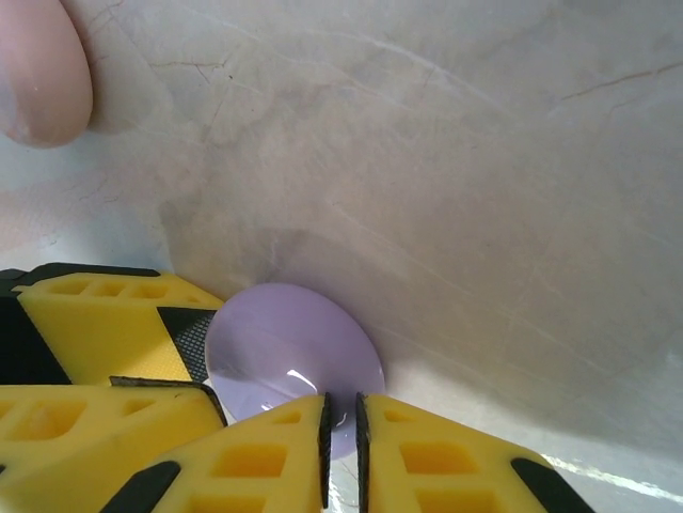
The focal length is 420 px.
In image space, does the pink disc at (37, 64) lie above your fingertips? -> yes
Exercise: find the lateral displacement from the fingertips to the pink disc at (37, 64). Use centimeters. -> 7.7 cm to the left
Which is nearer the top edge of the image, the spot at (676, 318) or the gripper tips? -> the spot at (676, 318)
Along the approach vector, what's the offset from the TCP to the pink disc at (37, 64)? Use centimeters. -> about 4.7 cm
